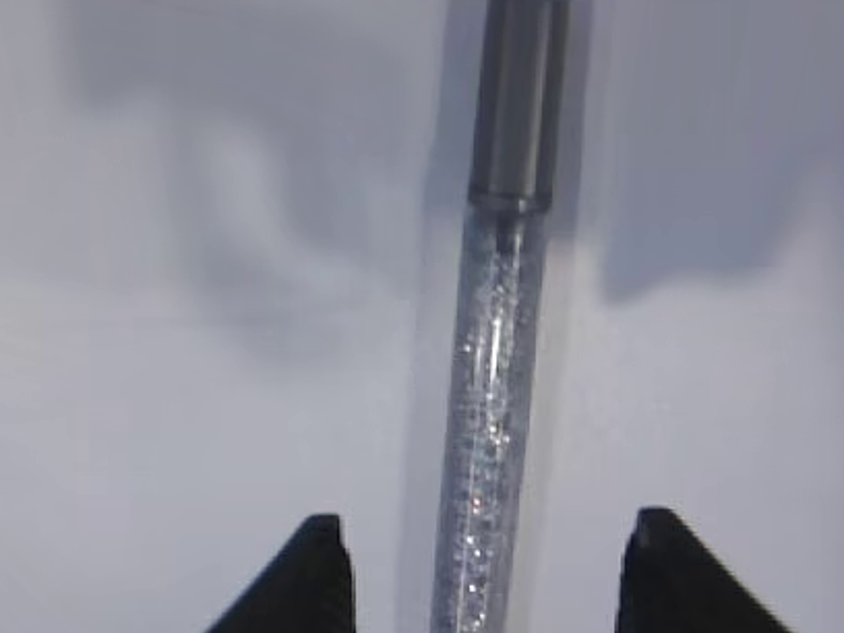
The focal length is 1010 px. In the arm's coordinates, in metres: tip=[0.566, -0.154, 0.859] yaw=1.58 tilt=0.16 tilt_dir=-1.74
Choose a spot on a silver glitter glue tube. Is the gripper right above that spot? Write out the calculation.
Silver glitter glue tube: pixel (511, 189)
Going straight down, the gripper lands at: (529, 337)
Gap right in the image ≈ -0.004 m
Gap up in the image ≈ 0.027 m
Image right, in the arm's axes = (cos(yaw), sin(yaw)) = (cos(1.58), sin(1.58)) = (-0.009, 1.000)
Image up, in the arm's axes = (-sin(yaw), cos(yaw)) = (-1.000, -0.009)
Move = gap right × image right + gap up × image up = -0.004 × (-0.009, 1.000) + 0.027 × (-1.000, -0.009) = (-0.027, -0.004) m
Target = tip + move = (0.566, -0.154) + (-0.027, -0.004) = (0.539, -0.158) m
Length of the move = √((-0.027)² + (-0.004)²) = 0.027 m
Lined up (within 0.02 m)? 0.027 ≥ 0.02, so no
